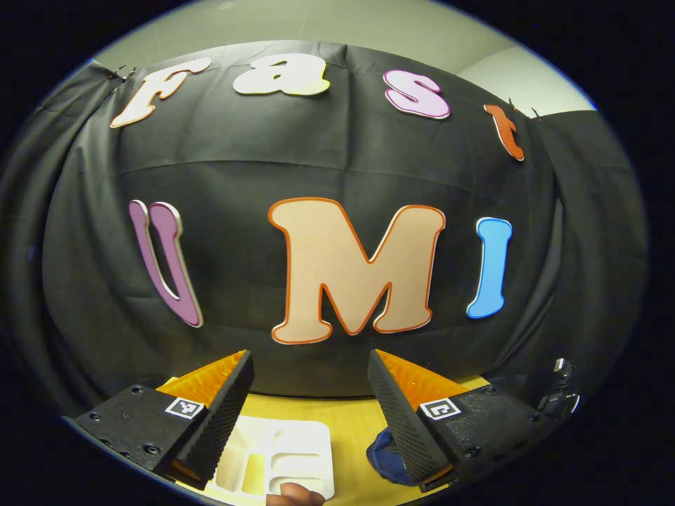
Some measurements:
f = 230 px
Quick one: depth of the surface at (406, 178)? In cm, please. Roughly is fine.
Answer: 35 centimetres.
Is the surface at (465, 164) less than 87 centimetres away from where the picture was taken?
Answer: Yes.
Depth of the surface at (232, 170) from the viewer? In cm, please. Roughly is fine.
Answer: 30 centimetres.
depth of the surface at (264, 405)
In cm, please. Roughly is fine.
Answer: 41 centimetres.
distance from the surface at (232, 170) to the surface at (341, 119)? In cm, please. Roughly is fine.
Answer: 20 centimetres.
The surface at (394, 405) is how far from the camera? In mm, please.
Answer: 80 millimetres.
